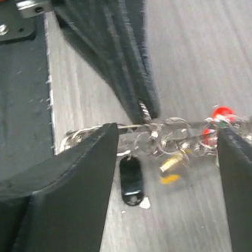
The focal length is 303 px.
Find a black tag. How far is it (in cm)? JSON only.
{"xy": [130, 179], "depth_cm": 29.1}
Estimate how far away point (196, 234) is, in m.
0.273
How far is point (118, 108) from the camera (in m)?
0.324
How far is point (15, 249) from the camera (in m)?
0.059
